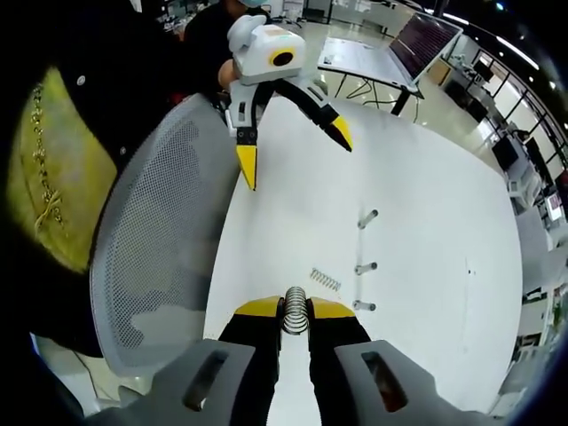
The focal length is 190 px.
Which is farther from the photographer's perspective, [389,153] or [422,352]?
[389,153]

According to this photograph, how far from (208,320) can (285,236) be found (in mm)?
198

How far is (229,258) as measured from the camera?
11.69 inches

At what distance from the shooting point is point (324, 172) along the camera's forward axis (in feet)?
1.223

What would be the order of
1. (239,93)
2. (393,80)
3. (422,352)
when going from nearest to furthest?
(239,93)
(422,352)
(393,80)

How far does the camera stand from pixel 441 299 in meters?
0.281

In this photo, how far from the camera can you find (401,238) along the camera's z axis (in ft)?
1.079

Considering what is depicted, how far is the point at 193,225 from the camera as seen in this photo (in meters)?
0.307

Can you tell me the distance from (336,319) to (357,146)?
0.417 meters

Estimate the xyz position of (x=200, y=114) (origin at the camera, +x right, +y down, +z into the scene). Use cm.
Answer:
(-15.7, -17.5, 25.9)

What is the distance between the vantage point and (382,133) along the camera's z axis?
441 mm

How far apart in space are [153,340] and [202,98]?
390 millimetres

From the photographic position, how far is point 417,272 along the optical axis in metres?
0.304

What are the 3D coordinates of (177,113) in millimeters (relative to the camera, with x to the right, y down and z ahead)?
(-178, -160, 219)

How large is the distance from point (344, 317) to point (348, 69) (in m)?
0.495

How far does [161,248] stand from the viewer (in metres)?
0.244

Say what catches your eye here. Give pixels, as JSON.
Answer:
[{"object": "grey mesh chair", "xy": [152, 240]}]

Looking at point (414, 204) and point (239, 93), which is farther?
point (414, 204)
